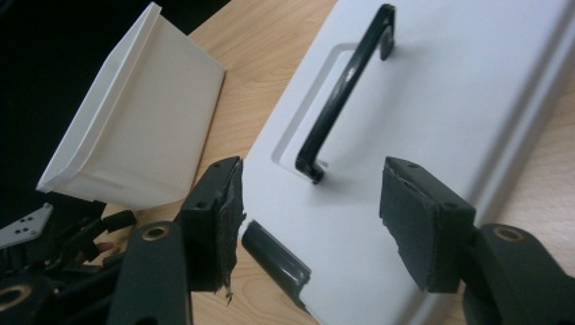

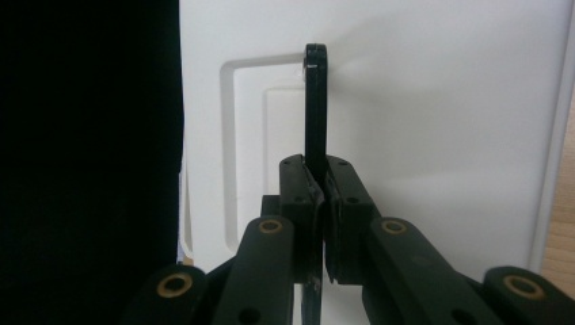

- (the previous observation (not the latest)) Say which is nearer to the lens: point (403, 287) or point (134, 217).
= point (403, 287)
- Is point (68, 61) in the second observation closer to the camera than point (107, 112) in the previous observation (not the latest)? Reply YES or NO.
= NO
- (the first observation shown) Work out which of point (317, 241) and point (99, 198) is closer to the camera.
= point (317, 241)
